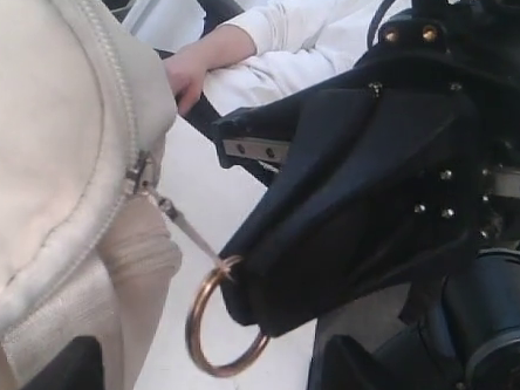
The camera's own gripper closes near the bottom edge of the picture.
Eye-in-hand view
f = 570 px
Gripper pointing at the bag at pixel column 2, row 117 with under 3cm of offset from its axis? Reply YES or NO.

NO

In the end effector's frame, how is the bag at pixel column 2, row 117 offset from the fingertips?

left by 5.4cm, up by 4.5cm, forward by 4.8cm

